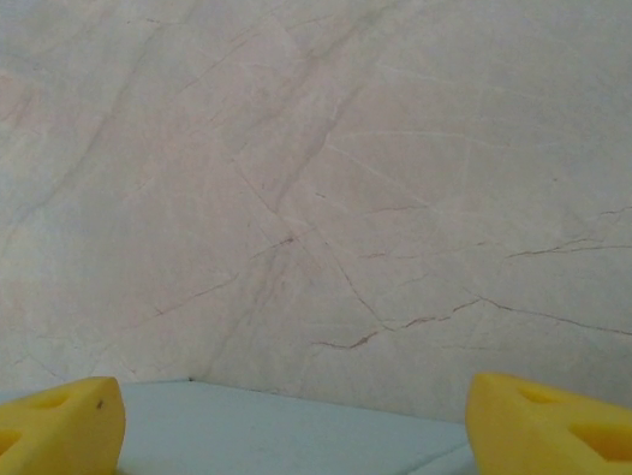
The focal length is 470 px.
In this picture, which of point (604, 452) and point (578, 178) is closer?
point (604, 452)

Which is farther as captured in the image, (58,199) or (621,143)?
(58,199)

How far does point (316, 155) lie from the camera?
0.202m

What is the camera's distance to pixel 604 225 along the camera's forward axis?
136 mm

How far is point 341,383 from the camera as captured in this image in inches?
7.09

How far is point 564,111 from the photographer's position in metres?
0.146

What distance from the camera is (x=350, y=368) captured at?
0.179m

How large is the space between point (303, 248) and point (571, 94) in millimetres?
110

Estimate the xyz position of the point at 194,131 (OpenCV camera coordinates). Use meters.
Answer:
(-0.068, -0.059, 0.256)

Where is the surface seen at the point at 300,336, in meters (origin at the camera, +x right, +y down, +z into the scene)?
(-0.006, 0.040, 0.194)

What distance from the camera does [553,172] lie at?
0.478 ft

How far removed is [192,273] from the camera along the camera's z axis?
0.790ft

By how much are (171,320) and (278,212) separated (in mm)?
88

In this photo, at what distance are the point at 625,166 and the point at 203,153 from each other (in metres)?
0.186

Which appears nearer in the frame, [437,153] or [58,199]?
[437,153]

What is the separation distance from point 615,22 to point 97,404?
16.8 centimetres

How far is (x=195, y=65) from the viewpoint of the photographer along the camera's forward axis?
0.264m
